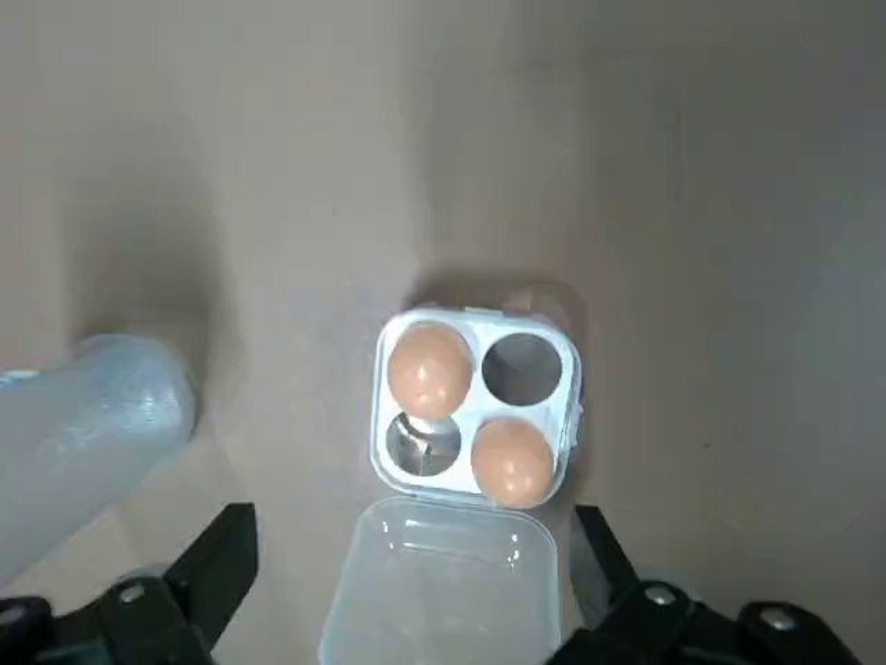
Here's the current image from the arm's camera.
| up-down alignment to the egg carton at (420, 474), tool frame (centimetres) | 3.8 down |
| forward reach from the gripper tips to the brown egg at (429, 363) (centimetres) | 9.6 |
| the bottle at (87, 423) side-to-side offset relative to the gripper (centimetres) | 16.2 left |
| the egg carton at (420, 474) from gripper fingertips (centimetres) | 13.4 |
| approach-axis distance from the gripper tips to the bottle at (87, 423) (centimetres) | 9.4 |
